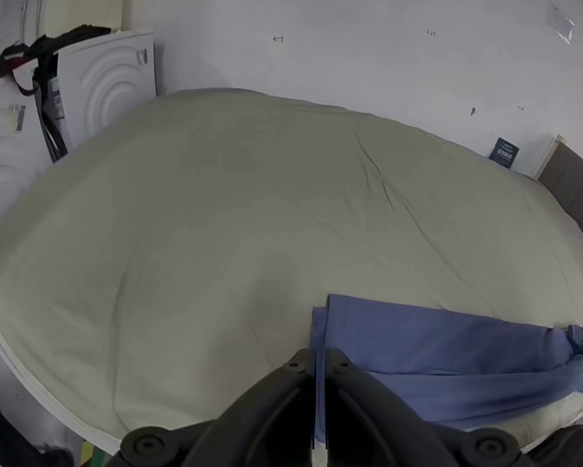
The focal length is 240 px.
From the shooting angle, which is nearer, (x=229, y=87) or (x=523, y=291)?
(x=523, y=291)

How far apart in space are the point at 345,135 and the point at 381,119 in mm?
373

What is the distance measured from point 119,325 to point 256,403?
10.04 inches

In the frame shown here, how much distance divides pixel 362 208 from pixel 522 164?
1379 mm

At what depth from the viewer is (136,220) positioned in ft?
1.090

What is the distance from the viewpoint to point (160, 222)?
335 mm

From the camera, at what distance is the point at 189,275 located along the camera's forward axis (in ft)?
0.916

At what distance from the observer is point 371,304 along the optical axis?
263 mm

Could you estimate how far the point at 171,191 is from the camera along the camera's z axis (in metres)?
0.386

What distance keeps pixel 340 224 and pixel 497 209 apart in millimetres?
512

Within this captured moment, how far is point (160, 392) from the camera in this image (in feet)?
0.595

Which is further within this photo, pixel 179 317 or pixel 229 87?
pixel 229 87

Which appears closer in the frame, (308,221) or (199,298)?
(199,298)

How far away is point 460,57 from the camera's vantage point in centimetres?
70.4

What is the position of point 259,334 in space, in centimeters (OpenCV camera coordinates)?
(-3.6, 10.6, 23.5)

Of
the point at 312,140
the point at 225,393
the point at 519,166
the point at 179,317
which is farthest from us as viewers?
the point at 519,166

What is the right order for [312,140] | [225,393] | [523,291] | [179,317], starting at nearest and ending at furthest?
[225,393], [179,317], [523,291], [312,140]

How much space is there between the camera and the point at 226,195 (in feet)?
1.267

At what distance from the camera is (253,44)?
2.913ft

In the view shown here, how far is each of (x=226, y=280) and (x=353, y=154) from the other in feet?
1.412

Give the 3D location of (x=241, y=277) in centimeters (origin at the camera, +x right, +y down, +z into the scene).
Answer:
(-6.2, 5.2, 28.3)

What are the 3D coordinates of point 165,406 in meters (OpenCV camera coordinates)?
(-0.130, 0.165, 0.173)

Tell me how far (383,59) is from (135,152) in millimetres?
1023
